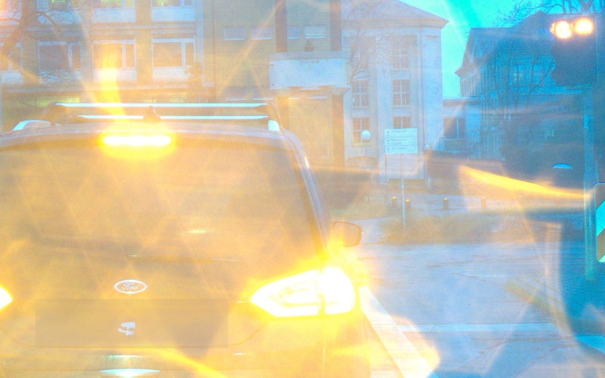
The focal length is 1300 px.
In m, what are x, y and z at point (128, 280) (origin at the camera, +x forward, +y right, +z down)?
(4.70, -0.63, 0.33)

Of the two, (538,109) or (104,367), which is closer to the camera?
(104,367)

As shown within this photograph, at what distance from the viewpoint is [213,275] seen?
471 centimetres

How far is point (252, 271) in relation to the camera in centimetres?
473

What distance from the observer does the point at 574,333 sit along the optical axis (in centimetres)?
1241

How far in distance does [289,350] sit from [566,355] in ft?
26.9

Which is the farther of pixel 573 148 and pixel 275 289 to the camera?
pixel 573 148

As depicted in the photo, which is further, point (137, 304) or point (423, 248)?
point (423, 248)

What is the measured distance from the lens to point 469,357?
12.6m

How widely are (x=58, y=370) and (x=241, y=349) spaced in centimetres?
66

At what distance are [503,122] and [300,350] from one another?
819 centimetres

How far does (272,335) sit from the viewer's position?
15.6 feet

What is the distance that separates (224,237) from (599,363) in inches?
329

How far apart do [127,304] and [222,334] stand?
0.36 metres

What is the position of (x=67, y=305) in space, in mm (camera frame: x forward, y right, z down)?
(4743, -859, 424)

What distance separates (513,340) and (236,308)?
26.7 ft

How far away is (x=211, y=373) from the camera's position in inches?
184

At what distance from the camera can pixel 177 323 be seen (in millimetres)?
4710

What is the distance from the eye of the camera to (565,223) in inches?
495

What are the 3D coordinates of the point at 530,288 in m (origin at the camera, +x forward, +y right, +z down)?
(12.52, 2.20, 0.95)

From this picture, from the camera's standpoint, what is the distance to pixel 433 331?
12571mm
